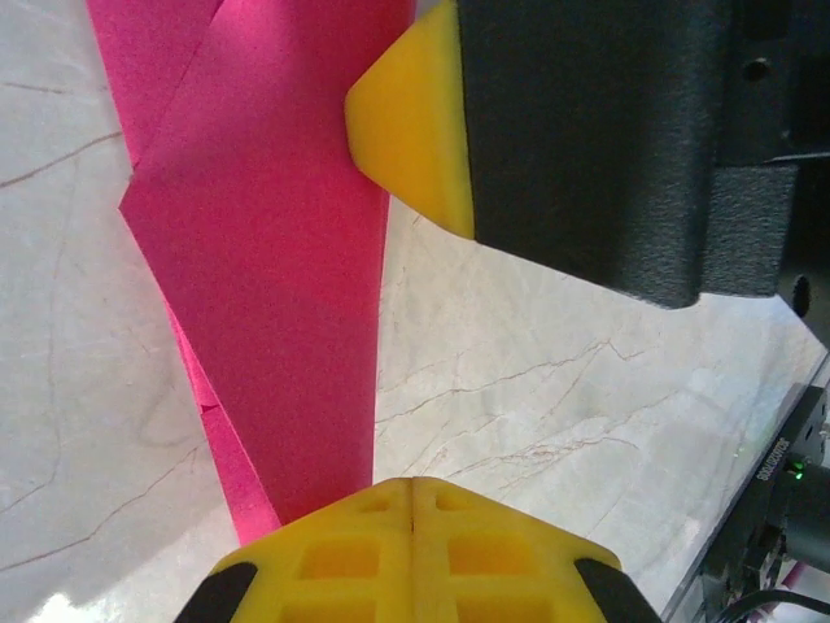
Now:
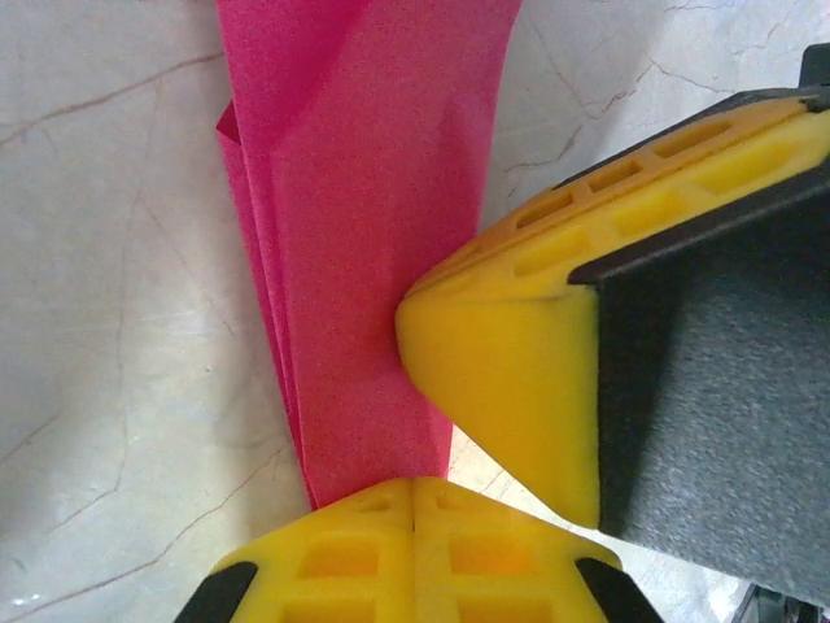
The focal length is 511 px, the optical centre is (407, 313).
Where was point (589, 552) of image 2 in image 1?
on the gripper
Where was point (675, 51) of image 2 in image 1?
hidden
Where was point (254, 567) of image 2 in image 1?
on the gripper
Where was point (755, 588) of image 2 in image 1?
[698, 566]
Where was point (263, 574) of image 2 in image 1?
on the gripper
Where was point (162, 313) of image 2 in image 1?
[87, 341]
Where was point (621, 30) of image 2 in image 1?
hidden
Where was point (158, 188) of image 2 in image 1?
[80, 242]
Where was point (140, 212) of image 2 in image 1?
[65, 262]
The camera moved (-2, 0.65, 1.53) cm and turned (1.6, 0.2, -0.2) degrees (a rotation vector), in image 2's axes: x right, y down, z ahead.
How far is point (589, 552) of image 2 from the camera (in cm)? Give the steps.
In image 1: it moves with the camera, so can't triangulate
Depth by eye ≈ 6.4 cm
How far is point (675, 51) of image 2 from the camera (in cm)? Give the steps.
In image 1: hidden, so can't triangulate
Depth by eye ≈ 14.4 cm
